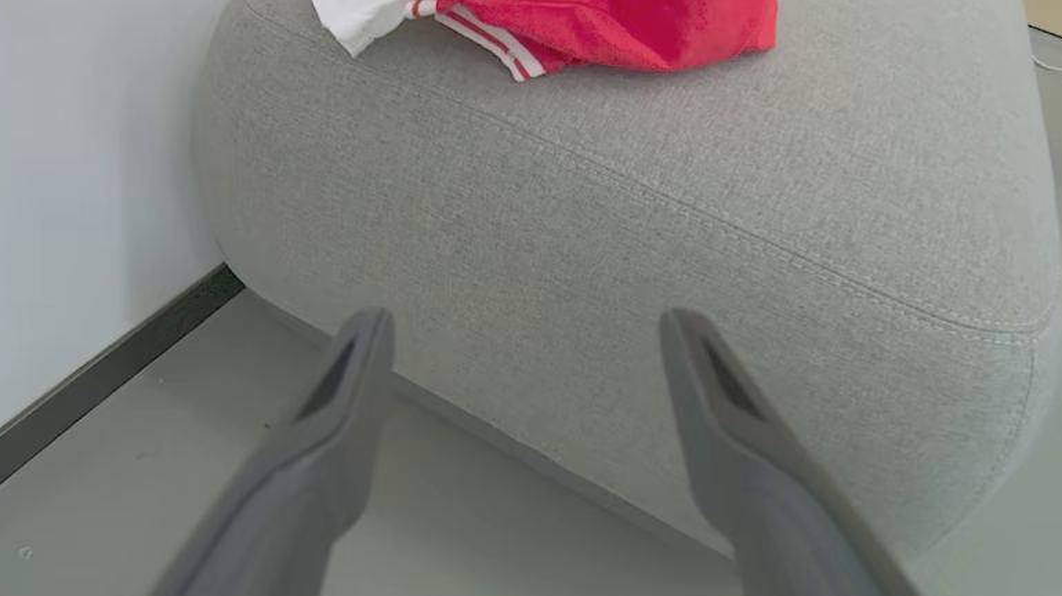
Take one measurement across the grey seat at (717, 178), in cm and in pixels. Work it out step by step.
Physical size ≈ 53.3 cm
Edges: (197, 152), (1052, 196)
Apparent size = √((1052 − 197)² + (196 − 152)²) = 856 px
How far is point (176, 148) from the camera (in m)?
0.509
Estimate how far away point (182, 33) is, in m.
0.467
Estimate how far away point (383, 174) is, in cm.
38.6
